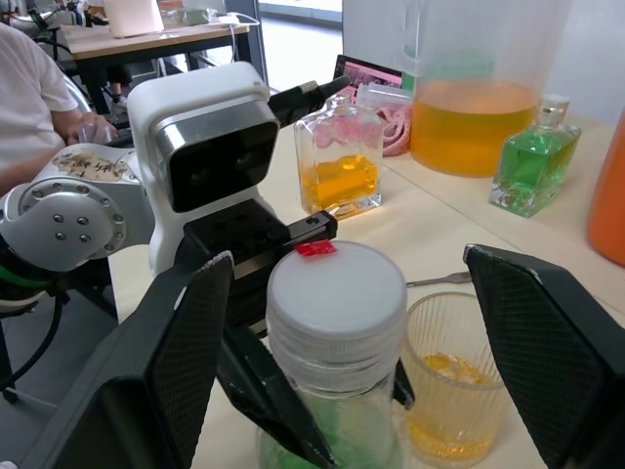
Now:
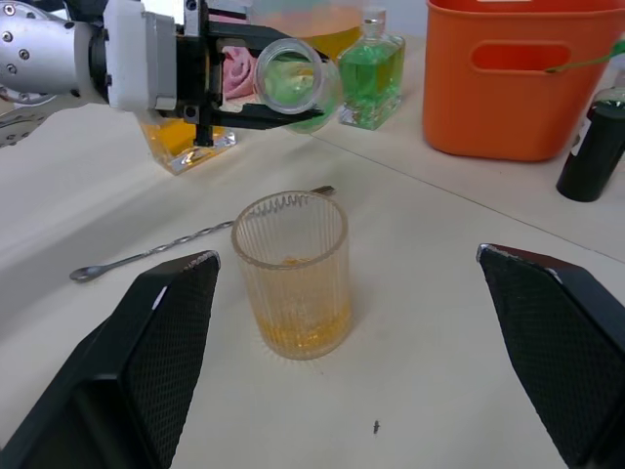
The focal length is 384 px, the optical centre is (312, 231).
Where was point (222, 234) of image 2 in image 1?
hidden
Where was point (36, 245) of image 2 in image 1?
hidden
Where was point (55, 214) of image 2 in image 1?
hidden
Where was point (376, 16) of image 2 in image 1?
[556, 105]
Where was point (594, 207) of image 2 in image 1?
out of view
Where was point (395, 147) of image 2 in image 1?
[551, 241]
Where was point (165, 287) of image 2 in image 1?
on the gripper
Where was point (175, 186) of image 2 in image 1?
hidden
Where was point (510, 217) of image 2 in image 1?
out of view
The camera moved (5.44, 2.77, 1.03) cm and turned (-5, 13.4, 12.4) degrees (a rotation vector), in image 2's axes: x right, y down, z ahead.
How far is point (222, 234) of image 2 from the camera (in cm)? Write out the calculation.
Match in image 1: hidden, so can't triangulate
Estimated depth ≈ 35.9 cm
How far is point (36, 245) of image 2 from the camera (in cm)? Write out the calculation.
Match in image 1: hidden, so can't triangulate
Estimated depth ≈ 36.5 cm
